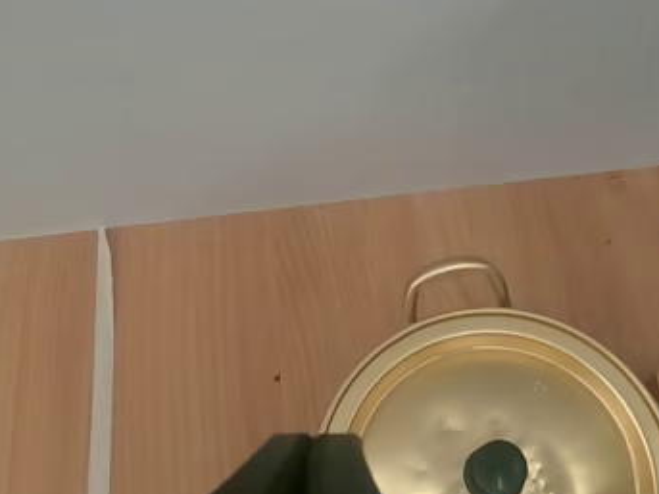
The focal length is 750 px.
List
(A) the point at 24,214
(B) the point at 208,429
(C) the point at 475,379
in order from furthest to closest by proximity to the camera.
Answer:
(A) the point at 24,214 > (B) the point at 208,429 > (C) the point at 475,379

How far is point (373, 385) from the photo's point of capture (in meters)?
0.366

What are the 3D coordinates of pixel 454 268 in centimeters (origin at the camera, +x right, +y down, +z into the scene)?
(6.3, 1.1, 37.3)

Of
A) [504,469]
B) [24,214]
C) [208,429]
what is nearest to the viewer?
[504,469]

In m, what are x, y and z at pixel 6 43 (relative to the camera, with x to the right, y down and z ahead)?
(-0.148, -0.094, 0.362)

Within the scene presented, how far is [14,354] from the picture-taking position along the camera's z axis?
0.476 m

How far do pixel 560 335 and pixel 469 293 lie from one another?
0.101m

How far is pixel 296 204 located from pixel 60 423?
19.8cm

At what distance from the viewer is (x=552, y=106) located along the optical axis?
431 mm

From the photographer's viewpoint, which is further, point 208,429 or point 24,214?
point 24,214

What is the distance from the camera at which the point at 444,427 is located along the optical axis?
35.2 centimetres

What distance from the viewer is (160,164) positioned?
458 millimetres

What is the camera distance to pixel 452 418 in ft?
1.161

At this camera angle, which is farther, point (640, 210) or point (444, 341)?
point (640, 210)

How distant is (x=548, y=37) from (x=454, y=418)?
199 mm

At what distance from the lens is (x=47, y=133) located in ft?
1.395

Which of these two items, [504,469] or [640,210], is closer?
[504,469]

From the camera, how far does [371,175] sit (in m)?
0.483

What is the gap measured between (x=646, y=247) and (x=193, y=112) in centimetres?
29.0

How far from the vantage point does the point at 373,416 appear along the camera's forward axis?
365 mm

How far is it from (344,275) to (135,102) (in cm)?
16.2

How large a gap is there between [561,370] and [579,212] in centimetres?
15.3

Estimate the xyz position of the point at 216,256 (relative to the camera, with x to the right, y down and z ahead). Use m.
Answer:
(-0.072, 0.007, 0.495)
